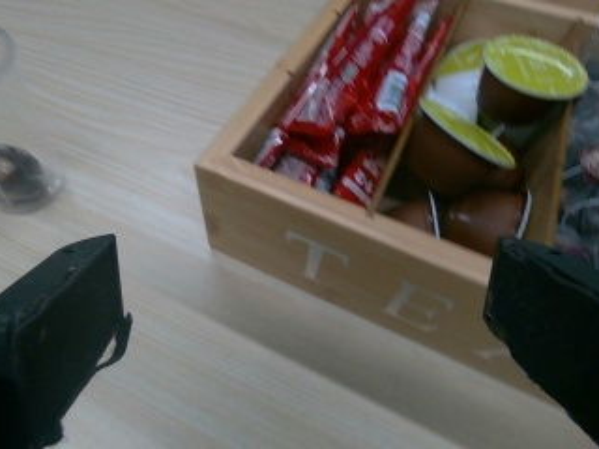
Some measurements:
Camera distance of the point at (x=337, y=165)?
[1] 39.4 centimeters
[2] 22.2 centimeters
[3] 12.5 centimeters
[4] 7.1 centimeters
2
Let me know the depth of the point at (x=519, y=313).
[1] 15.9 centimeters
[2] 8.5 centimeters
2
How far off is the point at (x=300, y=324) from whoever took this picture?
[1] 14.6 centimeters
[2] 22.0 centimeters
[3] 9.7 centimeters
2
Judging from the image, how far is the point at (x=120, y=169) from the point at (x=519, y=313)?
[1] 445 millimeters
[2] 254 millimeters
2
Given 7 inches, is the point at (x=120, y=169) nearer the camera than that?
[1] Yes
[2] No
2
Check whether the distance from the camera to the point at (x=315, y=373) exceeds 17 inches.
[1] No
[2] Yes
1
